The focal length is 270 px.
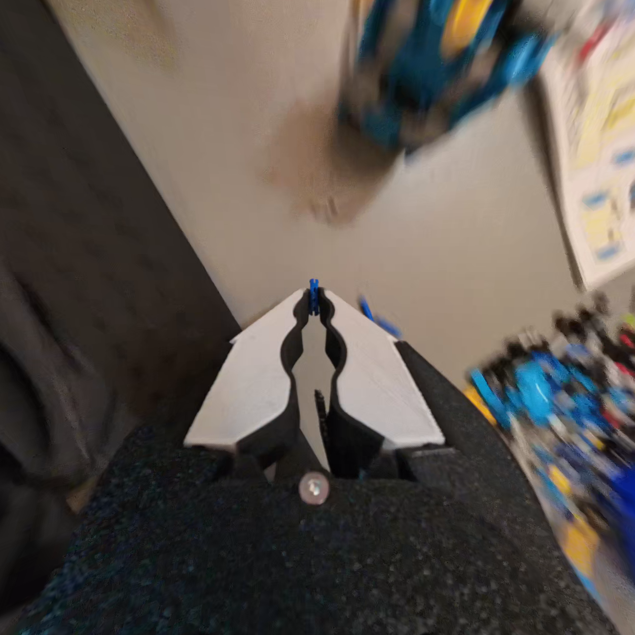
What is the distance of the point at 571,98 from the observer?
174 mm

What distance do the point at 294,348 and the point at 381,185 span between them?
0.485 ft

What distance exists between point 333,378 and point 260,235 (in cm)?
14.1

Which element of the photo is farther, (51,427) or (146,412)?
(51,427)

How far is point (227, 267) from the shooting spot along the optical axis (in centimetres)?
19.4

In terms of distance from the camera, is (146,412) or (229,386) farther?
(146,412)

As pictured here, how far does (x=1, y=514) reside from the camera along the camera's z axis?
201 mm

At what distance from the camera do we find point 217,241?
0.189 metres

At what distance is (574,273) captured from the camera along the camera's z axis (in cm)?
22.1

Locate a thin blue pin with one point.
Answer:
[313, 297]

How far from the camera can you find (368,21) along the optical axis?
93 millimetres

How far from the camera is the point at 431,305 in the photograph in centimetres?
21.6

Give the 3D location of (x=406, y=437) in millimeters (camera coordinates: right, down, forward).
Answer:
(22, 29, 64)

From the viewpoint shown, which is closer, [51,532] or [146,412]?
[146,412]

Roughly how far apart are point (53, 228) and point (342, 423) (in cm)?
20.3

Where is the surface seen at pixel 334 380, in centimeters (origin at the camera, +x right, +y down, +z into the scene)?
(0.5, 1.9, 8.0)

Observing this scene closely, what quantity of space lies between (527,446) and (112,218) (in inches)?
14.66

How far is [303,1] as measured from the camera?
0.158 metres
